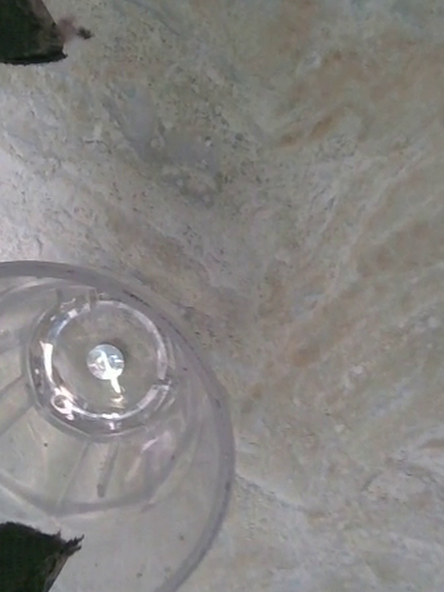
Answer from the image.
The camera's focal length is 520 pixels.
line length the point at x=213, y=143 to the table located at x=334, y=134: 4.5 centimeters
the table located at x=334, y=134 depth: 18.9 centimeters
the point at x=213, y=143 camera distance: 18.7 centimeters
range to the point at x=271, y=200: 19.1 centimeters
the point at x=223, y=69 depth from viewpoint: 18.4 centimeters
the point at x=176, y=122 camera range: 18.6 centimeters
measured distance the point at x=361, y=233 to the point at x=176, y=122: 7.9 centimeters
